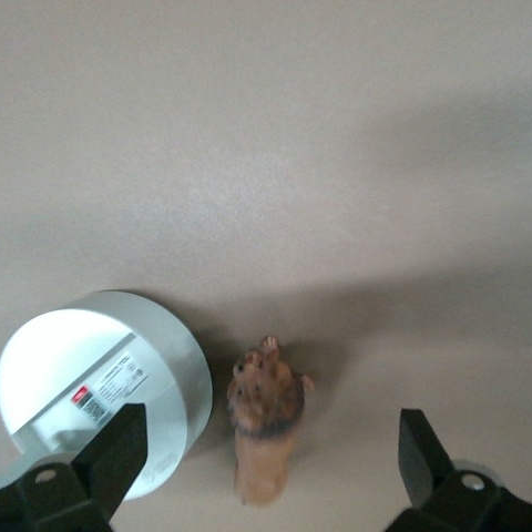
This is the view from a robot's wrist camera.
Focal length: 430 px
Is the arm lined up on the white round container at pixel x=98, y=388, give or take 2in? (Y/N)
N
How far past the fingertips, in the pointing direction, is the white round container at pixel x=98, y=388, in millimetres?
79
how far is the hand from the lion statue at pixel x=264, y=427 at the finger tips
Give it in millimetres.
15
